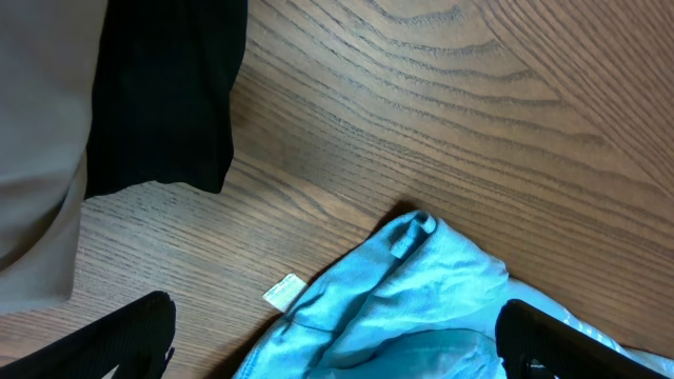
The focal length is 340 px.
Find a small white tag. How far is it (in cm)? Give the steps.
Pixel: (284, 293)
Endpoints: (272, 305), (298, 277)
Apparent span = √((298 − 272)² + (305 − 277)²) = 38 px
True span ≈ 2.6 cm
Distance from the camera = focal length × true span / apparent span = 340 × 2.6 / 38 = 23.3 cm
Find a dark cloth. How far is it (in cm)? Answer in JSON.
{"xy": [172, 46], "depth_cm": 10.2}
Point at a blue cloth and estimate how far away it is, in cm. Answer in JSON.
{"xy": [392, 319], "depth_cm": 21.6}
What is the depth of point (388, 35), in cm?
17.5
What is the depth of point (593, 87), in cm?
21.5
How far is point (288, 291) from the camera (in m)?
0.23
